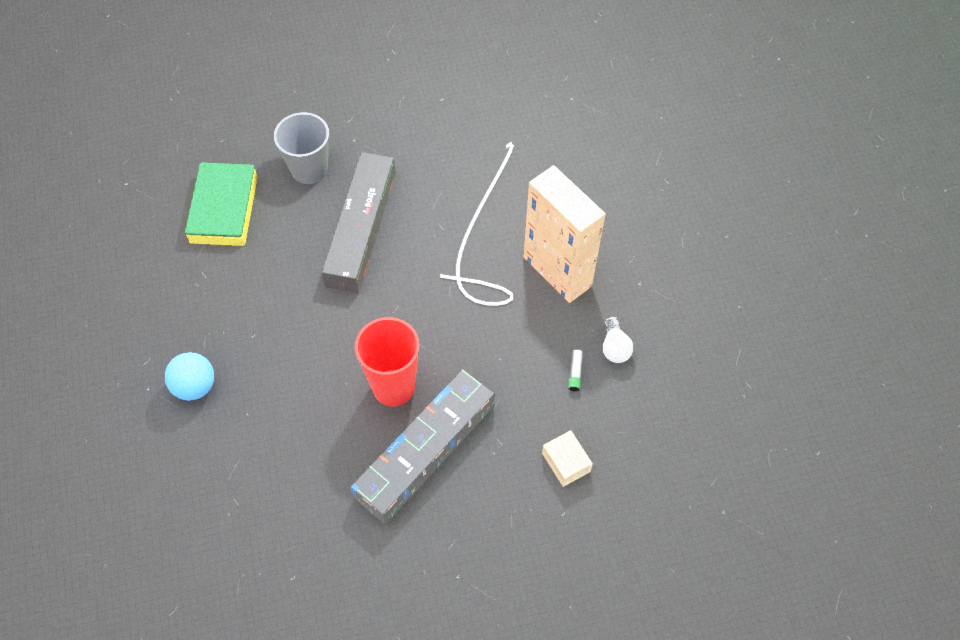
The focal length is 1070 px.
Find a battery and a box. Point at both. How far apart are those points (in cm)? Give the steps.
Battery: at (575, 370), depth: about 129.1 cm
Box: at (359, 223), depth: about 136.3 cm
Offset in the image plane: about 32.6 cm
Depth offset = 136.3 - 129.1 = 7.2 cm
Straight-line distance = sqrt(offset in the image plane^2 + depth offset^2) = sqrt(32.6^2 + 7.2^2) = 33.4 cm
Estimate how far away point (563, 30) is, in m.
1.571
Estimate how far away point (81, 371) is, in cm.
130.4
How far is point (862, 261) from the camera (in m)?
1.383
